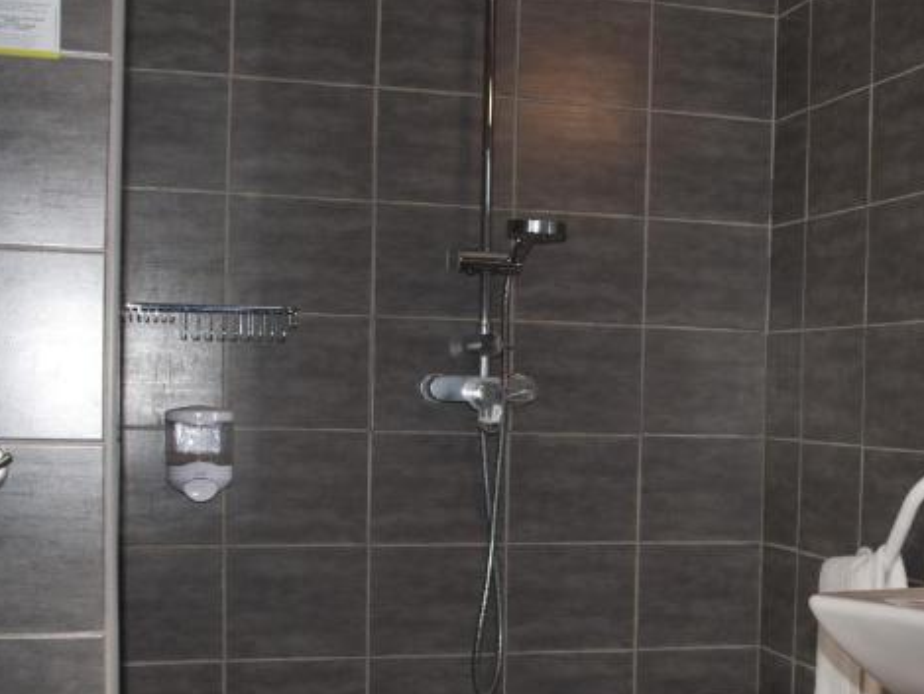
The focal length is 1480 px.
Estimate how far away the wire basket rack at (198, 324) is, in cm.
306.1
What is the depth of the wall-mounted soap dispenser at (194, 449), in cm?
296.3
